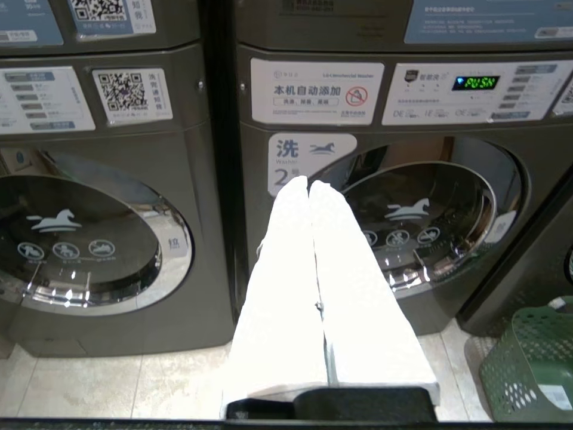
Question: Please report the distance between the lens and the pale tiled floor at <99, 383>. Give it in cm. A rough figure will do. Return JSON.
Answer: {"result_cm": 120}

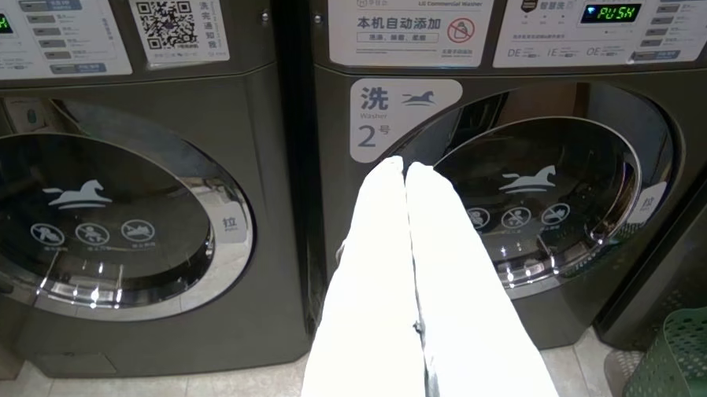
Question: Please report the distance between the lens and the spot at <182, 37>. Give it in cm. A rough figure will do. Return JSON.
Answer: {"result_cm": 63}

